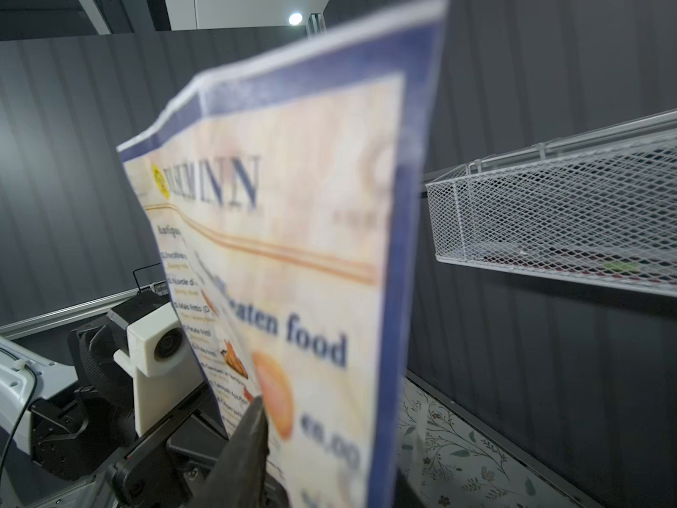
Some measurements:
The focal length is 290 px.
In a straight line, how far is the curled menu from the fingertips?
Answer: 0.076 metres.
